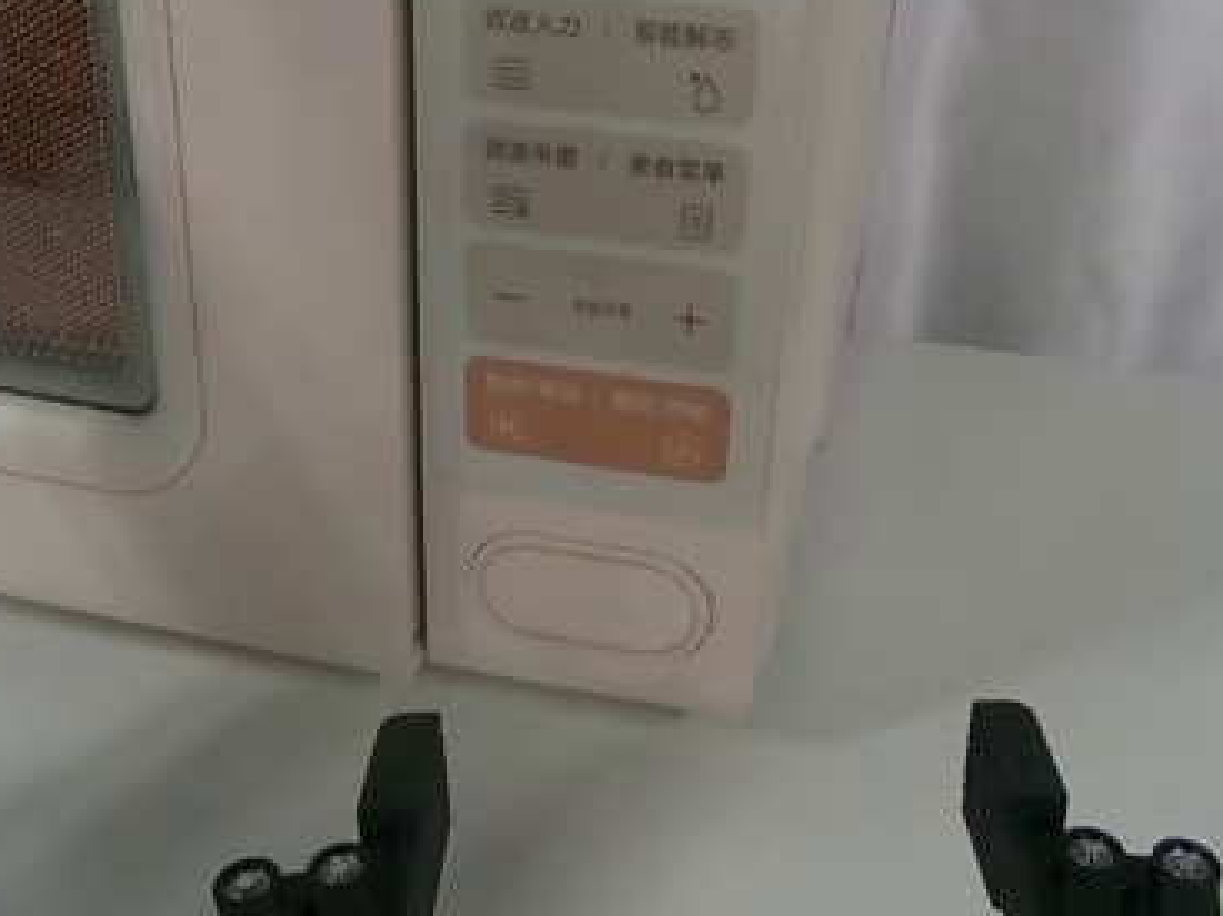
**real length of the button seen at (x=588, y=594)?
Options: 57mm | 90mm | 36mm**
57mm

